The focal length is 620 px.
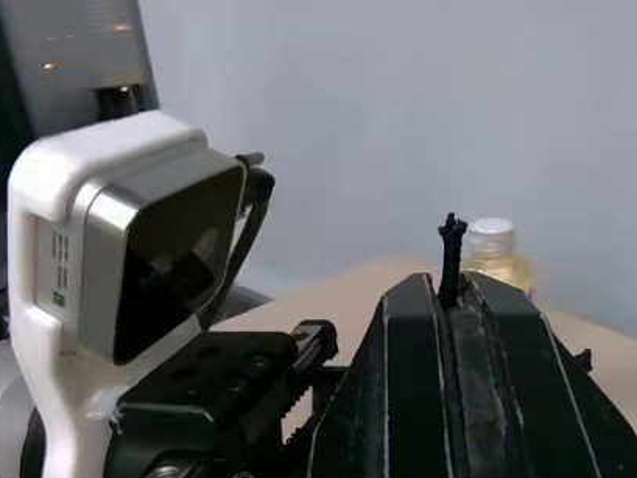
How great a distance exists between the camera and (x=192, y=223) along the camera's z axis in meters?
0.140

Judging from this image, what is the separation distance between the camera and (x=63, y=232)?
4.92 inches

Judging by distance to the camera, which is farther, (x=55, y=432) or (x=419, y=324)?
(x=55, y=432)

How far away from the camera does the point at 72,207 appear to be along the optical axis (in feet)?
0.401

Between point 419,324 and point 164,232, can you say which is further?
point 164,232

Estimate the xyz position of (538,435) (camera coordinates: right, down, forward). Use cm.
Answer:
(2.2, 2.0, 6.0)

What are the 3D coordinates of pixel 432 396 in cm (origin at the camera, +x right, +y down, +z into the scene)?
(1.2, 1.7, 6.4)

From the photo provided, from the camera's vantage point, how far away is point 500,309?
7.8cm

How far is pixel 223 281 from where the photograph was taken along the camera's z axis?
0.553 feet

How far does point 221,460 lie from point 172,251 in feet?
0.155

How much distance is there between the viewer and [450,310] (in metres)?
0.083

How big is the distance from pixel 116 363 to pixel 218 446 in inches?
1.15

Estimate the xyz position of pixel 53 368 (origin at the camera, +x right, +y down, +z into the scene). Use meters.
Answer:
(-0.058, 0.028, 0.140)

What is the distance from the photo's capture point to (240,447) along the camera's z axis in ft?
0.455

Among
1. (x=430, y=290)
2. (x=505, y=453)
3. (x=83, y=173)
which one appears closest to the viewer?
(x=505, y=453)

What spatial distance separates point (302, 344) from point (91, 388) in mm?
52

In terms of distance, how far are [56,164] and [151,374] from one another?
6.0 centimetres

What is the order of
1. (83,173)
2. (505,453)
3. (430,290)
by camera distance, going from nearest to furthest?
1. (505,453)
2. (430,290)
3. (83,173)

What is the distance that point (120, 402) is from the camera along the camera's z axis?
5.84 inches

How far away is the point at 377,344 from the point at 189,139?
0.295 ft

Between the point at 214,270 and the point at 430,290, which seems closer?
the point at 430,290

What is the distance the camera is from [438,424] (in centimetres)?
6.1
